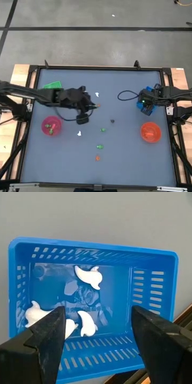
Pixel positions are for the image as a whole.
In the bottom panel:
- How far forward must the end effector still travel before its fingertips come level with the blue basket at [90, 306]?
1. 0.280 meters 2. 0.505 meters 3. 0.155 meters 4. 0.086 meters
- 4
